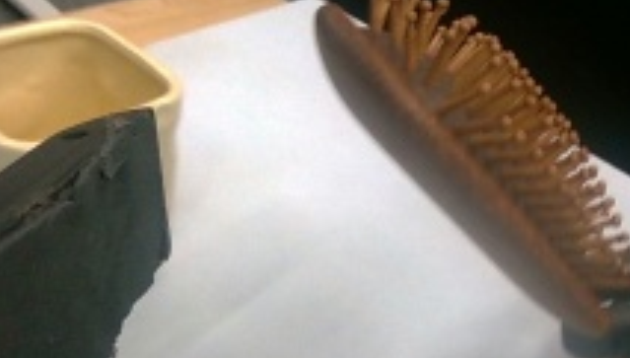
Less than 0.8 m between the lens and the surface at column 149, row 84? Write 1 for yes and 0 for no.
1
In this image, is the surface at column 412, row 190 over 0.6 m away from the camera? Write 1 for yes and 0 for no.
0
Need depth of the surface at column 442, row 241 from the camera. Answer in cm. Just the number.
40.7
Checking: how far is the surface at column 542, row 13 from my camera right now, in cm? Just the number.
114.1
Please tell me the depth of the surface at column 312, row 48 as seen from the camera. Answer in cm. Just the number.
55.8
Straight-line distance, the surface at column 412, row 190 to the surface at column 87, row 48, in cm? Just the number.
22.1
